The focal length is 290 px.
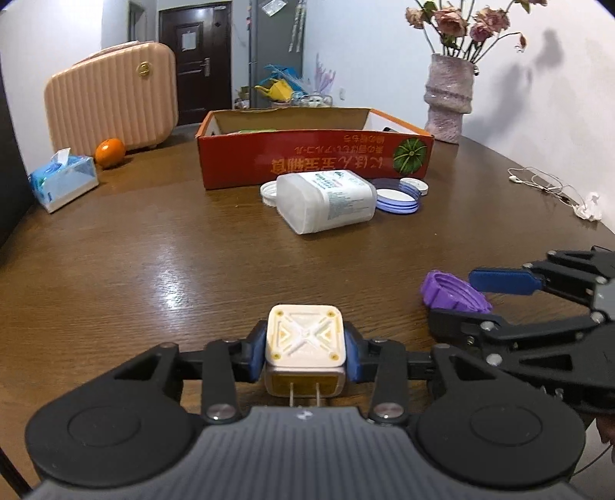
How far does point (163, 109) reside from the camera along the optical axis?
45.9cm

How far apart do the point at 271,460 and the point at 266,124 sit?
534 mm

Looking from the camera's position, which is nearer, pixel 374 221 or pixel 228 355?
pixel 228 355

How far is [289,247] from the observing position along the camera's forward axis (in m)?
0.245

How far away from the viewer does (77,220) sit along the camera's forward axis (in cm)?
27.8

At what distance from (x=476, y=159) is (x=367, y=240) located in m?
0.488

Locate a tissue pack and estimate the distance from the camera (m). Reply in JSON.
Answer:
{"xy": [63, 185], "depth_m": 0.301}

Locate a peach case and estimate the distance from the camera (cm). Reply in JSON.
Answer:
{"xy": [112, 96], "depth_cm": 39.8}

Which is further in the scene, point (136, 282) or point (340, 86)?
point (340, 86)

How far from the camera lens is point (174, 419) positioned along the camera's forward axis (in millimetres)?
52

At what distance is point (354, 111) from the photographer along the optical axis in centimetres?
51.4

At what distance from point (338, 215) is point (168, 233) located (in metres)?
0.162

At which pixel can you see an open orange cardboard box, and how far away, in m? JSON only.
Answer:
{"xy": [308, 154], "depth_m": 0.333}

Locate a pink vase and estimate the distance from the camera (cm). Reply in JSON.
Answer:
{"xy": [450, 100], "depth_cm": 56.1}

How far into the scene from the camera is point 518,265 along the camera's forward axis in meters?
0.236

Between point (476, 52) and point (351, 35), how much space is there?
4.285 feet

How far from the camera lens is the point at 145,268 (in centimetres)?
21.5

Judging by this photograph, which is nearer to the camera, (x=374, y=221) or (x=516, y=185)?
(x=374, y=221)

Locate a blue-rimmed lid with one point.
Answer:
(396, 194)

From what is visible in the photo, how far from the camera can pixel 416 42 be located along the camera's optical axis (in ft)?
2.942

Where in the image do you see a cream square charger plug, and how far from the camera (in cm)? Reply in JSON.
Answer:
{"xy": [306, 340], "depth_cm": 12.6}

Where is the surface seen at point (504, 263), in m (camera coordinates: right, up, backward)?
(0.199, -0.006, -0.238)

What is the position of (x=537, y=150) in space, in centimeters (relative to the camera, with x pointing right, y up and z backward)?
(60.1, 27.6, -52.6)
